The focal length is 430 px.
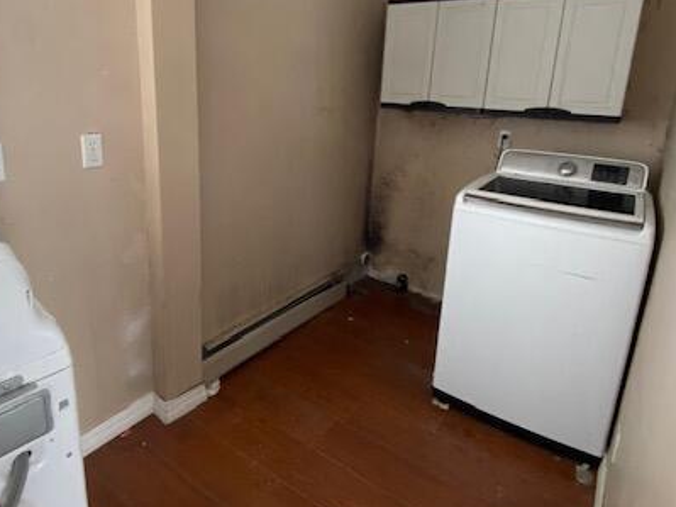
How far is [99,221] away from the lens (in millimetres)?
1509

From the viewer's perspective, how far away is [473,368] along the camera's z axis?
1.95 metres

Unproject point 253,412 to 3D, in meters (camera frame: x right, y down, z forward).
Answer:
(-0.37, 0.68, 1.99)

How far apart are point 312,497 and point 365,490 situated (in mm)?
192

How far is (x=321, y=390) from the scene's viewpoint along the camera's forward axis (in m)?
2.15

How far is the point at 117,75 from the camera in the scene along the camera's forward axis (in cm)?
140

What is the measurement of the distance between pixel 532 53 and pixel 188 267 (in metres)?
1.89

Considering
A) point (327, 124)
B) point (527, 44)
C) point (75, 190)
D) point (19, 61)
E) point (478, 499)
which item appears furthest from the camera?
point (327, 124)

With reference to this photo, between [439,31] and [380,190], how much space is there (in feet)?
3.79

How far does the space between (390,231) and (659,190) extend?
1580mm

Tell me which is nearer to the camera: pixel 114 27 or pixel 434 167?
pixel 114 27

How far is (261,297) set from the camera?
2.38 m

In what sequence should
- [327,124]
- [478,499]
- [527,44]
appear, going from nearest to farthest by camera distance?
[478,499], [527,44], [327,124]

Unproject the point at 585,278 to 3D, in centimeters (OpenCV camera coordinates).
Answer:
(90, 8, 162)

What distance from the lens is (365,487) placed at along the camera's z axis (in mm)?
1698

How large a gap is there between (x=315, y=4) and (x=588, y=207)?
1632mm

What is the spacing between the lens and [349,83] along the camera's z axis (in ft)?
8.36

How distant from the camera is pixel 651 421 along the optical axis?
1.12m

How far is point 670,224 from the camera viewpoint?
1450 millimetres

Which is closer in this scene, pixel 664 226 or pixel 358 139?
pixel 664 226

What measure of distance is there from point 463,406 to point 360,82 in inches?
74.8

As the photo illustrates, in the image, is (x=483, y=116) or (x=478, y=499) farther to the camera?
(x=483, y=116)

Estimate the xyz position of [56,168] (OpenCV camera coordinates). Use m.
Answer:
(-0.90, -0.28, 1.34)
